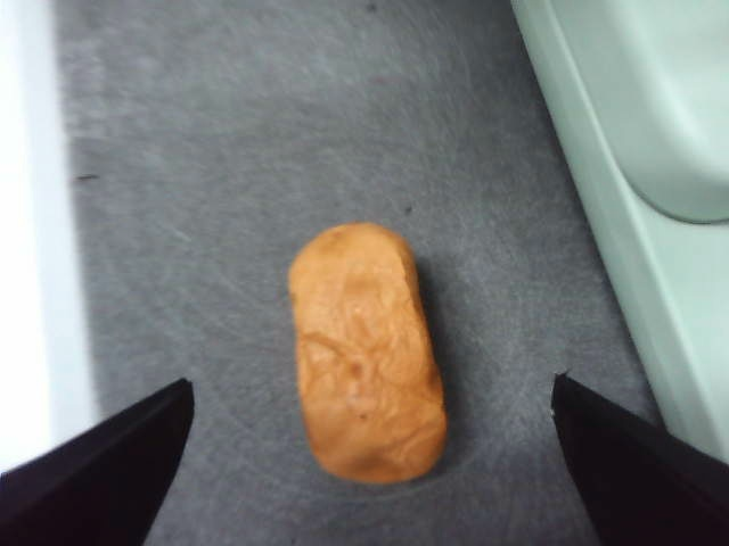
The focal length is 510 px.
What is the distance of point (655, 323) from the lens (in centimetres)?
17.6

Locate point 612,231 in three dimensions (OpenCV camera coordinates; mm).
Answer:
(87, -15, 189)

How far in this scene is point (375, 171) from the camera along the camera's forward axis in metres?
0.236

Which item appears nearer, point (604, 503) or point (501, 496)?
point (604, 503)

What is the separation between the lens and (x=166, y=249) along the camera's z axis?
223 millimetres

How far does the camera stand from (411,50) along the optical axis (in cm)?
25.4

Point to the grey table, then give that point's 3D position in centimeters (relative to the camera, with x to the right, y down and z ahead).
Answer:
(229, 171), at (-6.5, -4.5, 23.4)

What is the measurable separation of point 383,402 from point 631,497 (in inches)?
3.54

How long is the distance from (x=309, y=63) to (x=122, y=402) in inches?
6.85

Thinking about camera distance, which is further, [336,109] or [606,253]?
[336,109]

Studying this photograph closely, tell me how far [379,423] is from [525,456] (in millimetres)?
73

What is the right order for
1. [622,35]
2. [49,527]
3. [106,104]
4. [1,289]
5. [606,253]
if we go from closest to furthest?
[49,527] → [622,35] → [606,253] → [1,289] → [106,104]

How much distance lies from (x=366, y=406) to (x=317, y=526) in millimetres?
62

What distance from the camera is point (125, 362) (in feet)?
0.689

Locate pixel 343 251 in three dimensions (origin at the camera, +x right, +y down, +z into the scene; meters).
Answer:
(-0.011, -0.007, 0.188)

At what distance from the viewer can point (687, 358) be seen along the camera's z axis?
16.6 centimetres

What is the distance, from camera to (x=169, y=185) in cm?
23.0

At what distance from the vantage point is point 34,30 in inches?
9.80
